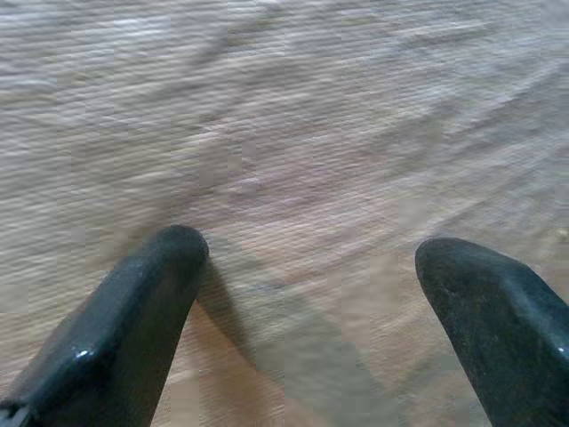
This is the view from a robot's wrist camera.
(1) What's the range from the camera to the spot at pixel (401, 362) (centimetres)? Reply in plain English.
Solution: It's roughly 15.3 centimetres from the lens.
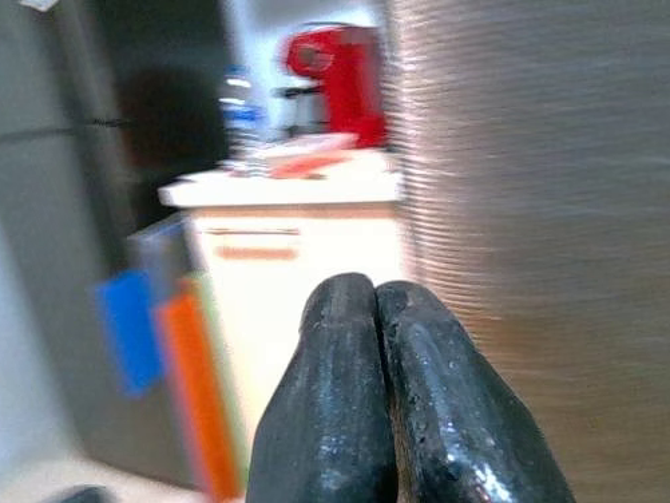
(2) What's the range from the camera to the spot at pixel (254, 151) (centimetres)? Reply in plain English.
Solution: It's roughly 96.1 centimetres from the lens.
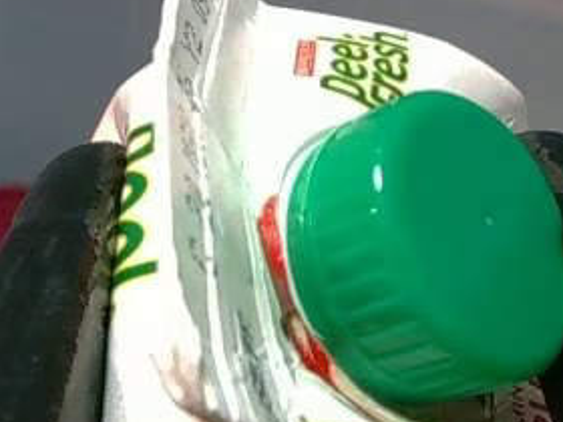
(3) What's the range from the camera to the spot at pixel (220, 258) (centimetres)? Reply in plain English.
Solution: It's roughly 7.1 centimetres from the lens.
